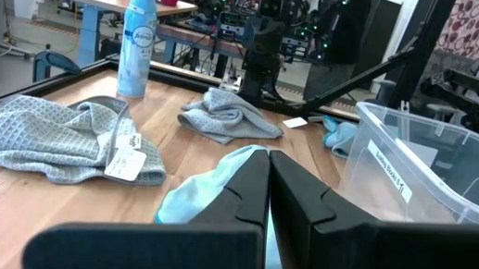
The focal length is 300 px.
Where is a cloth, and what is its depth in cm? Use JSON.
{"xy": [31, 134], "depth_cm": 35.7}
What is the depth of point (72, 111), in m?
0.435
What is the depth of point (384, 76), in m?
0.778
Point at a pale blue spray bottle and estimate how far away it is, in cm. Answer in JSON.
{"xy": [137, 32], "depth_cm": 57.4}
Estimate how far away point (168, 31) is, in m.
1.793
